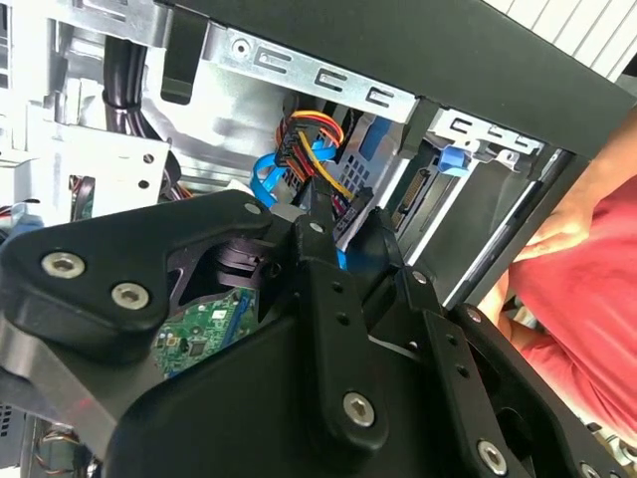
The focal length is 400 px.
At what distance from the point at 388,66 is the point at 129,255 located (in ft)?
0.35

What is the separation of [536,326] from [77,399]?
88.5cm

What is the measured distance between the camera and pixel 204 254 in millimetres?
105

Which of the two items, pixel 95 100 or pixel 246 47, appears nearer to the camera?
pixel 246 47

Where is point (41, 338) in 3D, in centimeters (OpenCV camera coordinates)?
(-4.4, 1.6, 6.2)

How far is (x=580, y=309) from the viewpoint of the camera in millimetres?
642

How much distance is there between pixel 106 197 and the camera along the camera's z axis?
0.14 m

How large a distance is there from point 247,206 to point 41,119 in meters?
0.07

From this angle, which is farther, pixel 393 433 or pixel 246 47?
pixel 246 47

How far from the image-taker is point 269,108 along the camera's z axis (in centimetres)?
31.1

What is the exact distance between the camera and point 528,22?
0.36 m

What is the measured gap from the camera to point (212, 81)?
28.2 cm

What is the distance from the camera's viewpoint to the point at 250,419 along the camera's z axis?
0.06 meters

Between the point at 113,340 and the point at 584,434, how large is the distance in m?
0.10

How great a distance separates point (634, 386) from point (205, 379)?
742mm

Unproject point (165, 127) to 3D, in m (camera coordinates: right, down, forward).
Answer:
(-0.111, -0.080, 0.289)

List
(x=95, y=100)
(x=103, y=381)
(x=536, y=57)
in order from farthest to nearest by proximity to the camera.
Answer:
(x=95, y=100) > (x=536, y=57) > (x=103, y=381)

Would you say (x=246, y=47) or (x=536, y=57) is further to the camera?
(x=536, y=57)

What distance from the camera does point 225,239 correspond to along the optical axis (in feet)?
0.33

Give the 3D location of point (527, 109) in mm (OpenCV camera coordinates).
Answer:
(94, -57, 175)

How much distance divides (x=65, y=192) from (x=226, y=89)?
0.19 m

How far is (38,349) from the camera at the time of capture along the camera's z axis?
63 millimetres

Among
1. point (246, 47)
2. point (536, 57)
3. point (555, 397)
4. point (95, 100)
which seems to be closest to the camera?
point (555, 397)
